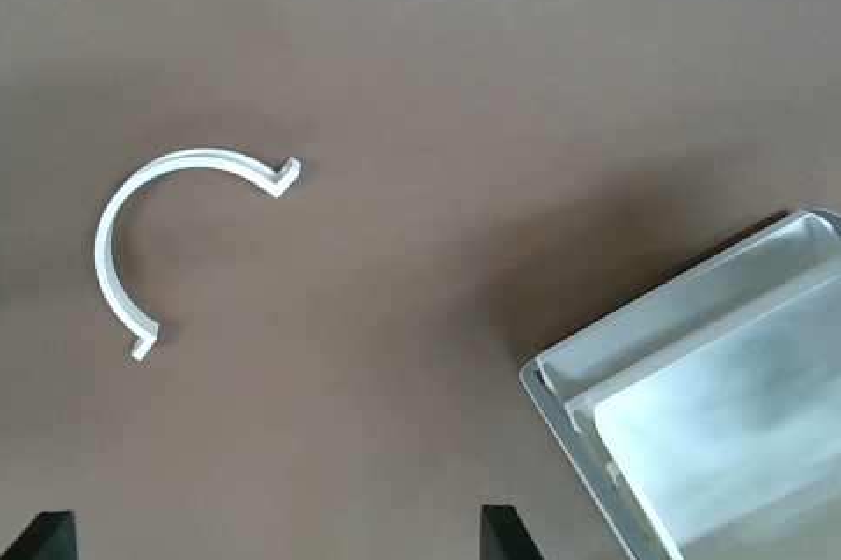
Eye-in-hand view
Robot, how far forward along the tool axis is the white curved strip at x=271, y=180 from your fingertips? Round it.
approx. 13 inches
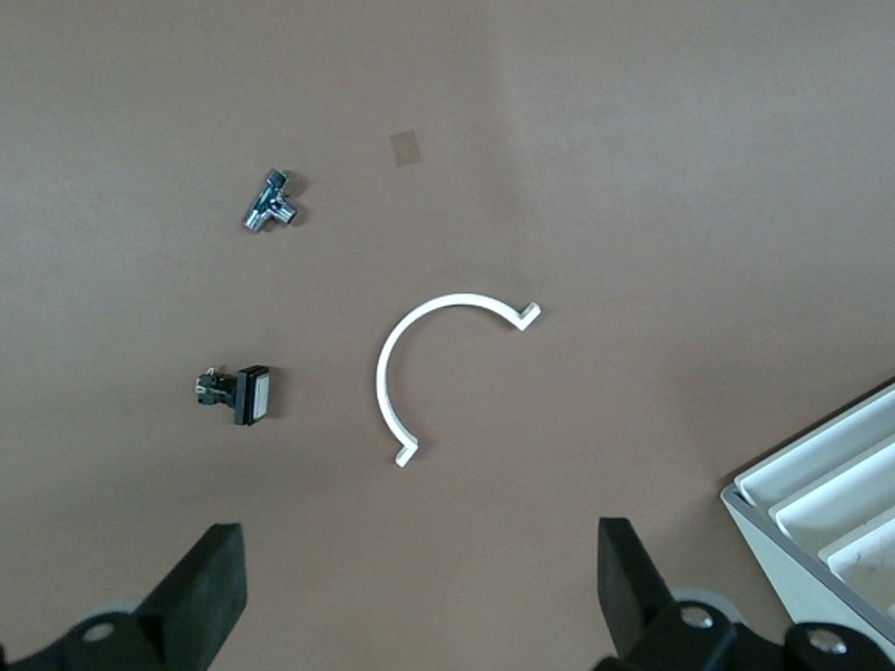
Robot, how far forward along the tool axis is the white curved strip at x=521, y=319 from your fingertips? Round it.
approx. 16 inches
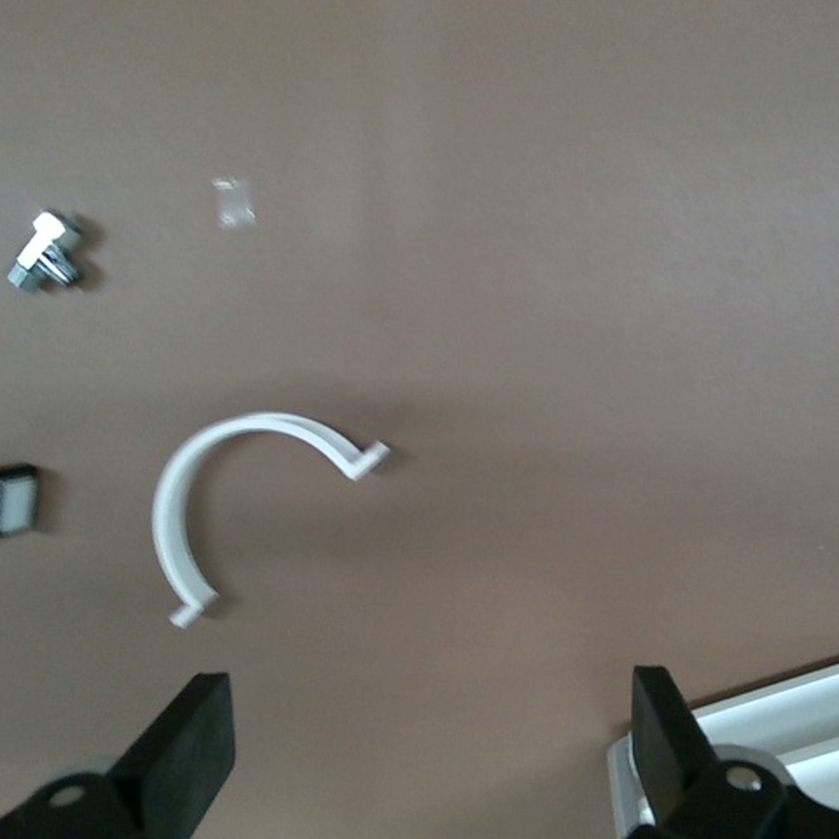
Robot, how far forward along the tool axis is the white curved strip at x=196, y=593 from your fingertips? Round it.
approx. 12 inches
